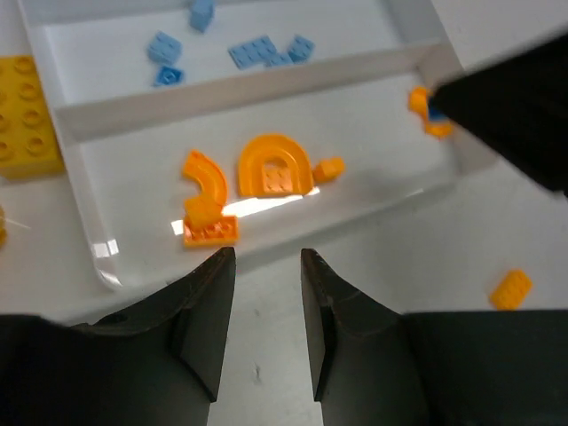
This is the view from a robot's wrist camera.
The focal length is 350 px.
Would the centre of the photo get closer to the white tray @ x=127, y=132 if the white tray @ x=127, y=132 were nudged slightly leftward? No.
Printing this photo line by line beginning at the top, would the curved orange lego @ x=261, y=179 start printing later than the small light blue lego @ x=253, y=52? Yes.
